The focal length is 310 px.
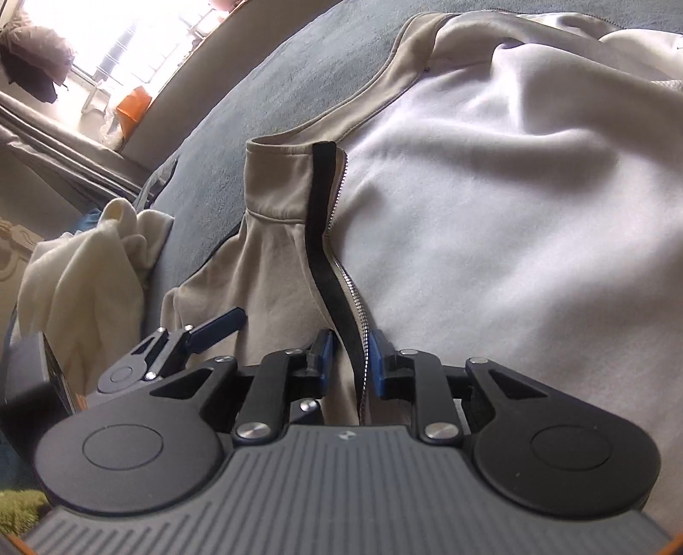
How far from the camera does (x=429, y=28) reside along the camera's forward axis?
206 millimetres

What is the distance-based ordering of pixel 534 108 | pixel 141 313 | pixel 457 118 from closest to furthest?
pixel 534 108
pixel 457 118
pixel 141 313

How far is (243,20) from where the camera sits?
3.198ft

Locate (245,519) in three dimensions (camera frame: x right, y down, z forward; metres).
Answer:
(-0.015, 0.038, 0.035)

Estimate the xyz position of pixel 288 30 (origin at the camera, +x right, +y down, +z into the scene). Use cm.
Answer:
(-23.2, -95.0, 103.1)

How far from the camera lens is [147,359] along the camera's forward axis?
0.586 feet

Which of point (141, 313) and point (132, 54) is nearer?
point (141, 313)

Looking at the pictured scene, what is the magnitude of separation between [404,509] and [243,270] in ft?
0.761

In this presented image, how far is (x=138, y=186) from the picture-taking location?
53.58 inches

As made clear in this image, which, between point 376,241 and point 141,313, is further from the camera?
point 141,313

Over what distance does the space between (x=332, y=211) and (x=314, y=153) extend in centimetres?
4.5

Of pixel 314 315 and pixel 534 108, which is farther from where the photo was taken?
pixel 314 315

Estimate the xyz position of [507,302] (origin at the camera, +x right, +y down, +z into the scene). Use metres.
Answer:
(0.069, 0.016, 0.125)

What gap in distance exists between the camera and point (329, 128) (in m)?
0.264

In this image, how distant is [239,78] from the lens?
117.7 cm

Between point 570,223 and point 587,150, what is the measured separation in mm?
40

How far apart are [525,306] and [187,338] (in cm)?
20.8

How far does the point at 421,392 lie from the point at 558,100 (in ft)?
0.507

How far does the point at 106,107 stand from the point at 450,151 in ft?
7.647

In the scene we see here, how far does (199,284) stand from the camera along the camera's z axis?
11.12 inches

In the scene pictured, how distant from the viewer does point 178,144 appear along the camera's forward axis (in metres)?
1.377

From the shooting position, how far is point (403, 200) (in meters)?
0.186

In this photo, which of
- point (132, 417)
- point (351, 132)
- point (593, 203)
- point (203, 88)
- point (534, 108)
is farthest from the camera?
point (203, 88)
